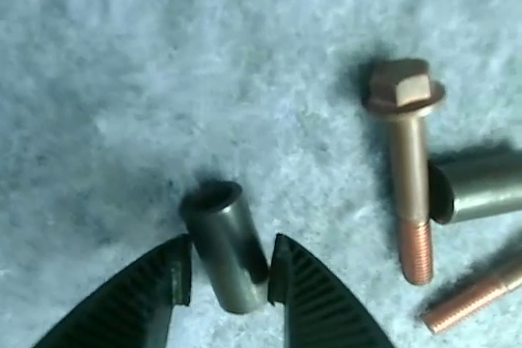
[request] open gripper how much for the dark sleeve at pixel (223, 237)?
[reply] 1.7 centimetres
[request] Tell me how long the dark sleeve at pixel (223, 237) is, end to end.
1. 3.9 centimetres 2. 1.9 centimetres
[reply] 1
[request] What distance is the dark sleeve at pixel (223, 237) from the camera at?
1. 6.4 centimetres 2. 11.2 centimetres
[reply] 2
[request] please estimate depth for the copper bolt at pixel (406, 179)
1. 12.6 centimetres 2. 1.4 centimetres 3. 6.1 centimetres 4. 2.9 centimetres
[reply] 1
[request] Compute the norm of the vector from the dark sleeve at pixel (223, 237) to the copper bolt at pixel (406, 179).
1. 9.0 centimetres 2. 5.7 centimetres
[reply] 2
